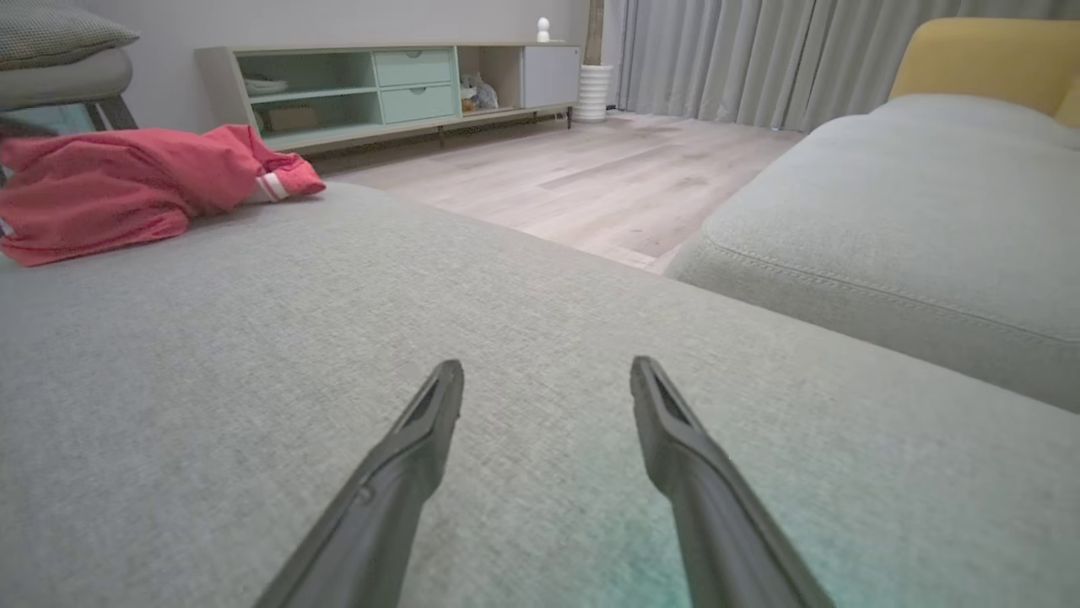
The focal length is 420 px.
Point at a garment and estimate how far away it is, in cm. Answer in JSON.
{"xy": [106, 191], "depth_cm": 26.5}
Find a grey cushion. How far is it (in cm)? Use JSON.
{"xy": [894, 237], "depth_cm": 35.3}
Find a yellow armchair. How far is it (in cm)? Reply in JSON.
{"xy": [954, 53], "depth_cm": 170.6}
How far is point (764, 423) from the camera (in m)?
0.139
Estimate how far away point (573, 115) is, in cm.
302.2
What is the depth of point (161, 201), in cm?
28.4
